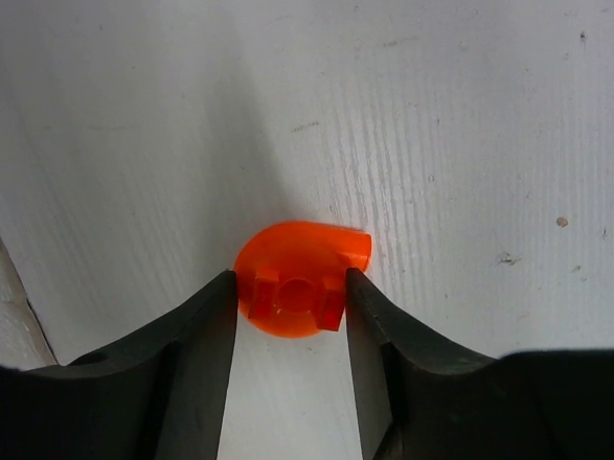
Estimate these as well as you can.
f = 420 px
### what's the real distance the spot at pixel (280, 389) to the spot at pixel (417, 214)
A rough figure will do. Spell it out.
Nine centimetres.

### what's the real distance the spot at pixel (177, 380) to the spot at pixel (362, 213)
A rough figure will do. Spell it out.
Nine centimetres.

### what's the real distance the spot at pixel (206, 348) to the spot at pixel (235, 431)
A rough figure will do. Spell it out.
Nine centimetres.

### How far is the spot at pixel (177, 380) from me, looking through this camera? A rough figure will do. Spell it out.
Eight centimetres.

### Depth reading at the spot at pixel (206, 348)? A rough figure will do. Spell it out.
Ten centimetres.

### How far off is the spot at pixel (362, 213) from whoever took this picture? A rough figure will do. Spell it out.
Fifteen centimetres.

